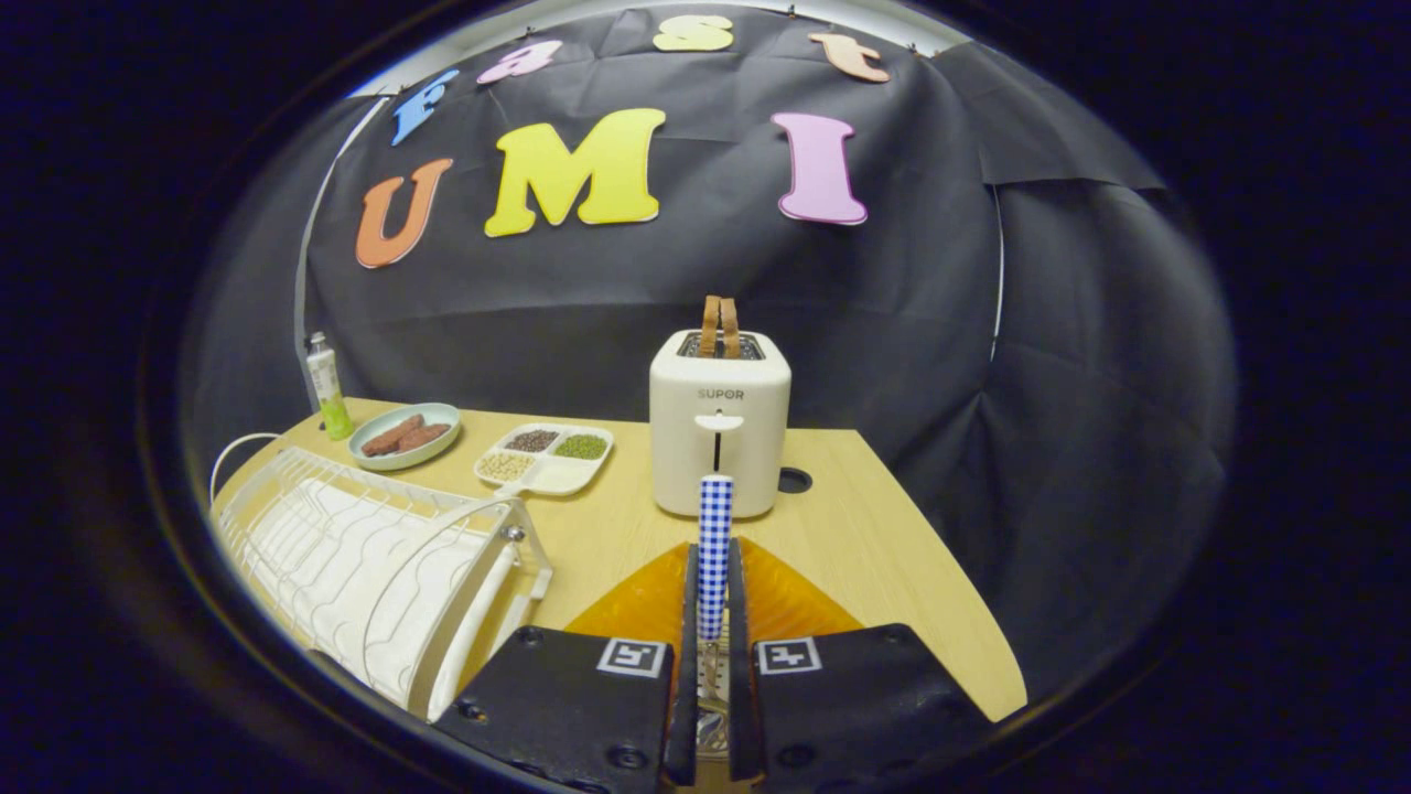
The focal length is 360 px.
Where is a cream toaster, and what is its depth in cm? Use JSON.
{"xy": [718, 395], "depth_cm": 26.5}
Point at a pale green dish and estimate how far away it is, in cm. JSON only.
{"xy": [443, 415], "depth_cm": 46.9}
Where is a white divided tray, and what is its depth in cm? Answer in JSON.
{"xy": [556, 475], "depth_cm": 36.7}
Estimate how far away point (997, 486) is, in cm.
52.9
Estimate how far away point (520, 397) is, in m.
0.591
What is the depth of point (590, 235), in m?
0.504
